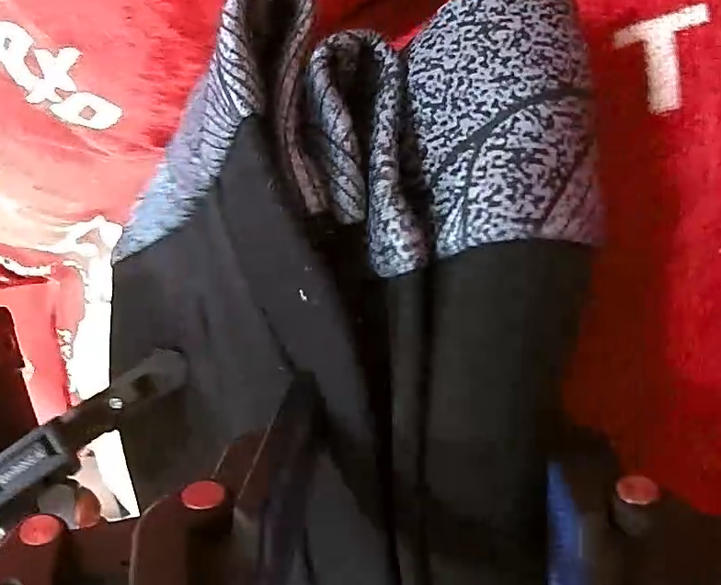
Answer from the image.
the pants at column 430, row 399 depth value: 10.6 cm
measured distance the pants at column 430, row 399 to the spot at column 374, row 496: 2.6 cm
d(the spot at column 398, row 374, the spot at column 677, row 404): 6.8 cm
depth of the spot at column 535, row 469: 9.8 cm
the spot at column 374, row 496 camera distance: 11.4 cm
